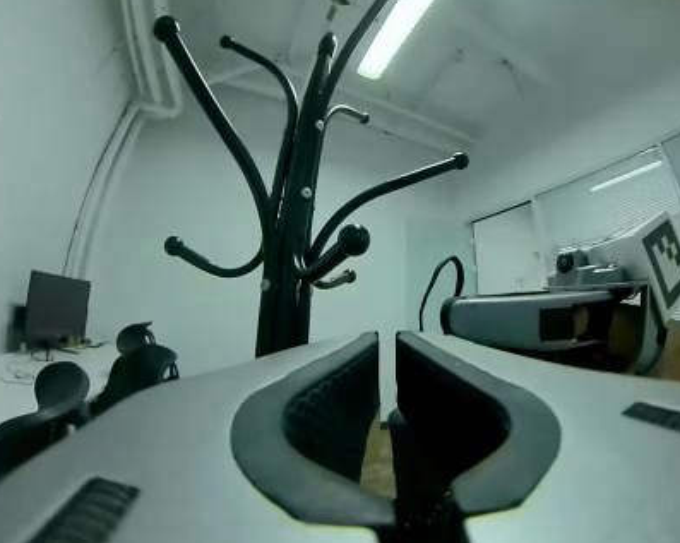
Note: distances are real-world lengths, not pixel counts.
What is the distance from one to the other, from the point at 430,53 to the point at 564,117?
1600 mm

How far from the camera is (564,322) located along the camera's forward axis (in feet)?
0.38

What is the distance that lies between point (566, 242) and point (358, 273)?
6.995ft

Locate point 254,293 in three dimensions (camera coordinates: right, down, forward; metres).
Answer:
(-0.768, 0.213, 2.377)

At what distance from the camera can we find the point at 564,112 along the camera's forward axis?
169.7 centimetres

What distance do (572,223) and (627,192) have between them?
59.6 cm

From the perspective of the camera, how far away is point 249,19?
66.39 inches

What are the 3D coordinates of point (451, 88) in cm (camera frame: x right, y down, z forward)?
(124.0, -207.5, 226.9)

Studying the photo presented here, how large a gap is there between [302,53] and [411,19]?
1.47 meters

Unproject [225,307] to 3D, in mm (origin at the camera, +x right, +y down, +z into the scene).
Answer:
(-1003, 337, 2290)

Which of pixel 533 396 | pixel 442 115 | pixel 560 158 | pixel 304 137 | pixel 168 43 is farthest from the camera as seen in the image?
pixel 442 115

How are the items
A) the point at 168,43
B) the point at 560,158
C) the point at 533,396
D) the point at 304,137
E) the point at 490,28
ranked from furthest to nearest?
the point at 560,158 > the point at 490,28 > the point at 304,137 > the point at 168,43 > the point at 533,396

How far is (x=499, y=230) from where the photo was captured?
2714 millimetres

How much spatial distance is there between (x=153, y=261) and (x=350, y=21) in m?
2.77

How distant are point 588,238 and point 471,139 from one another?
2.04 metres

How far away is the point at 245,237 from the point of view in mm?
2385

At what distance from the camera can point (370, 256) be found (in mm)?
2795

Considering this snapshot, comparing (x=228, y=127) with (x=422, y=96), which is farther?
(x=422, y=96)

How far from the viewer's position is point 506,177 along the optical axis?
2.50 metres

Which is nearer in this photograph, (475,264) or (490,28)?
(490,28)

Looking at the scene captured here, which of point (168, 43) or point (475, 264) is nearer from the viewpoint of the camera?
point (168, 43)

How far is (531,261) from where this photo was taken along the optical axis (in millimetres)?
2339

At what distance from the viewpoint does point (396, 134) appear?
2.90 meters
